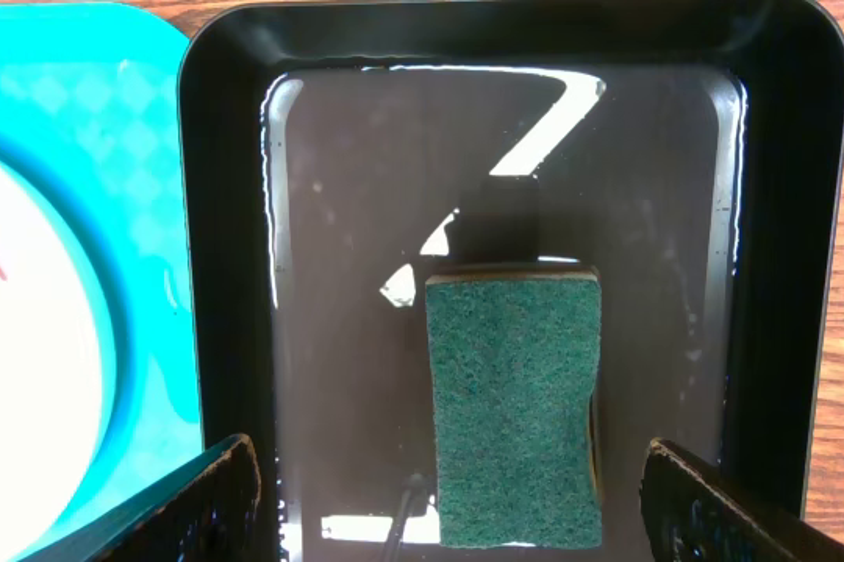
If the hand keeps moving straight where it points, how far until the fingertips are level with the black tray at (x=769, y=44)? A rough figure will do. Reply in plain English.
That'd be 9 centimetres.
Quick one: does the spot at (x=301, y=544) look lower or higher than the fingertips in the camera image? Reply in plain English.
In the camera image, the spot at (x=301, y=544) appears lower than the fingertips.
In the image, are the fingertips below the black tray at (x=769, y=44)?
Yes.
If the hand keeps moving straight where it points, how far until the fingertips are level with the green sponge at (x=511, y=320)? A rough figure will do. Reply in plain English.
That'd be 7 centimetres.
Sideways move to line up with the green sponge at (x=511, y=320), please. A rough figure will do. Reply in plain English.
Close to 2 centimetres right.
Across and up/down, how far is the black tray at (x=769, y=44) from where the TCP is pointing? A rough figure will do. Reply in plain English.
9 centimetres right and 7 centimetres up, roughly.
